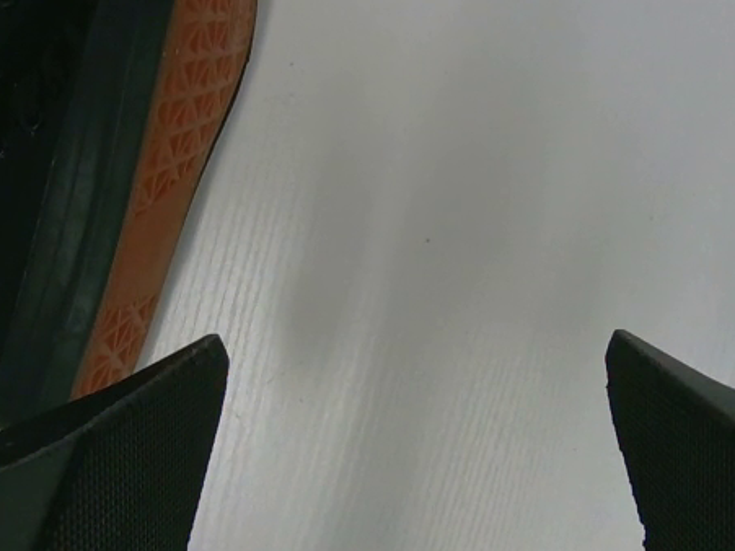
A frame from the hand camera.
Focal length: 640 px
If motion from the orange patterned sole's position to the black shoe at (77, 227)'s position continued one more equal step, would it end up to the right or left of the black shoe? left
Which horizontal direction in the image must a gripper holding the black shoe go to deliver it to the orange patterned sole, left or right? right
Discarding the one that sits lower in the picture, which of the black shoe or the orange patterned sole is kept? the orange patterned sole
